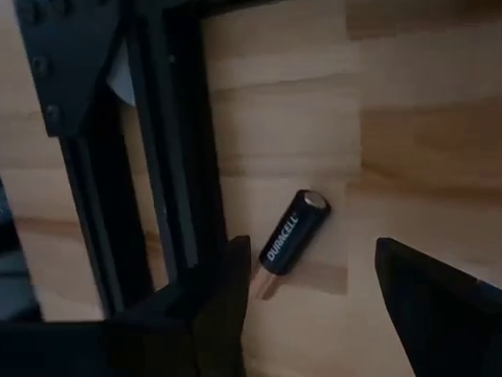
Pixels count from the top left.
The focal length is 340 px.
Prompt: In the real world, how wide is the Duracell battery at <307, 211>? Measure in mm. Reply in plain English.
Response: A gripper closing on the Duracell battery at <307, 211> needs an opening of about 13 mm.

